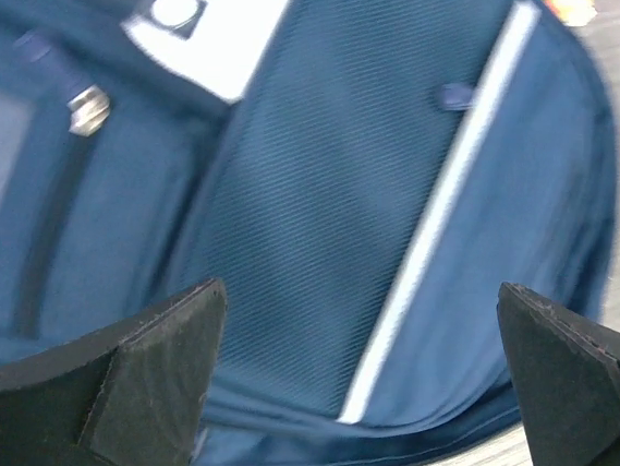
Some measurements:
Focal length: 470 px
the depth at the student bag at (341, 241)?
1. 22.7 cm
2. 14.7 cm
1.
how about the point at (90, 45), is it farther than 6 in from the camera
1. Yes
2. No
1.
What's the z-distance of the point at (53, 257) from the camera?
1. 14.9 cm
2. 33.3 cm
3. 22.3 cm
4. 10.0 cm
3.
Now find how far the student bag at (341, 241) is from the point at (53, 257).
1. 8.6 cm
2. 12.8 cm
2.
